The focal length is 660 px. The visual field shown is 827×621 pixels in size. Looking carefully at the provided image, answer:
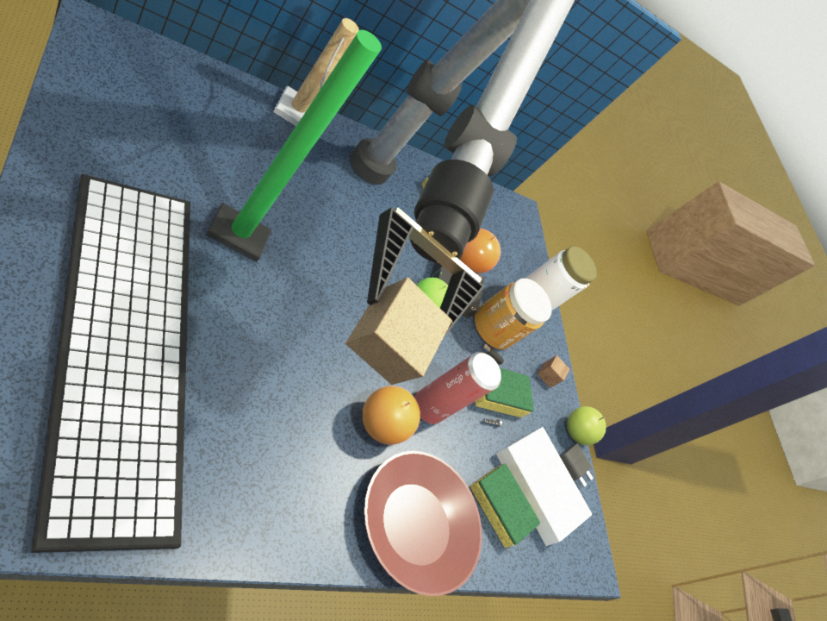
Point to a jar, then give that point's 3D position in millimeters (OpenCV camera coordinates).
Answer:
[565,275], at (247, -57, 1073)

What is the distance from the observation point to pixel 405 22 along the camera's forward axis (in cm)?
110.3

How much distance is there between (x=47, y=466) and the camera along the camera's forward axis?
0.623m

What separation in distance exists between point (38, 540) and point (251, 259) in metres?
0.421

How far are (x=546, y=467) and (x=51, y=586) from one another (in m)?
1.040

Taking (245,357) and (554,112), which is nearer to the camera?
(245,357)

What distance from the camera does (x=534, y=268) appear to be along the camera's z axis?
49.55 inches

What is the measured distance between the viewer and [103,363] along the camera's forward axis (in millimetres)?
696

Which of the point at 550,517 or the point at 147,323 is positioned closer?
the point at 147,323

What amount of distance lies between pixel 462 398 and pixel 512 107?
0.367m

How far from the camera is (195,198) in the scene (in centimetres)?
88.7

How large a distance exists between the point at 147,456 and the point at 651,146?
414.3 centimetres

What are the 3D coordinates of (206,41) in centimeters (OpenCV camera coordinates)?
(-34.8, -45.0, 110.9)

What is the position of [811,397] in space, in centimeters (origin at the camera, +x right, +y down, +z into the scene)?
(195.2, 42.4, 323.9)

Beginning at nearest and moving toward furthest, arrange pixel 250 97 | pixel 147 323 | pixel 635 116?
1. pixel 147 323
2. pixel 250 97
3. pixel 635 116

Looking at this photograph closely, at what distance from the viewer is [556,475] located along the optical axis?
98.2 cm

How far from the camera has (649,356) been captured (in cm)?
300.6

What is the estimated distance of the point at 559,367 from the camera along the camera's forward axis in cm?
110.2

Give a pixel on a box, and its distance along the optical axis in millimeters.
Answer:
(400, 333), 591 millimeters
